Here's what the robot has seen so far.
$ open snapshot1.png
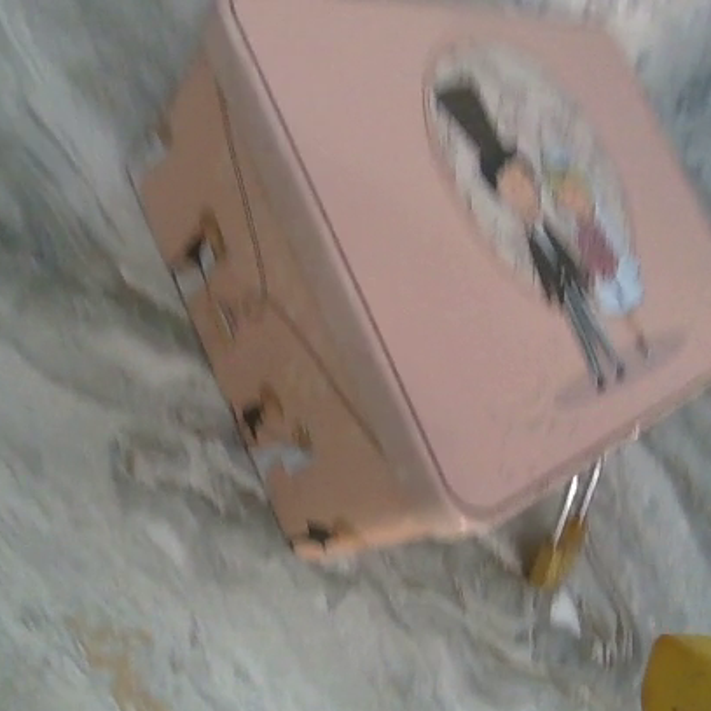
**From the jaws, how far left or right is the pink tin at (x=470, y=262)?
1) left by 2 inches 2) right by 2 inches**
2

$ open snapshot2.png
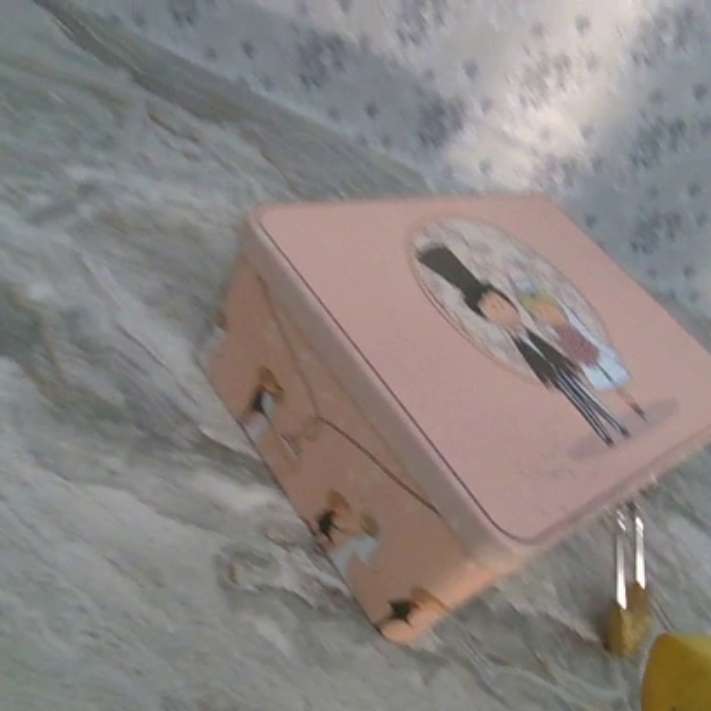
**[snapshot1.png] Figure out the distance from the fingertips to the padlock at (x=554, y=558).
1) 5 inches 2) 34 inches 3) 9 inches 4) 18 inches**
3

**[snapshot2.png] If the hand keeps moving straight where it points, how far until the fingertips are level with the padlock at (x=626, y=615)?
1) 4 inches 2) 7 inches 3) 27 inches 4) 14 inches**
2

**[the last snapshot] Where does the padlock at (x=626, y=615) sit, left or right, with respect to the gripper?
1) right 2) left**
1

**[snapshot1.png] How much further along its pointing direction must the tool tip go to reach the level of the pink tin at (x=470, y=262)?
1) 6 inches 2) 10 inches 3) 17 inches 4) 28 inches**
1

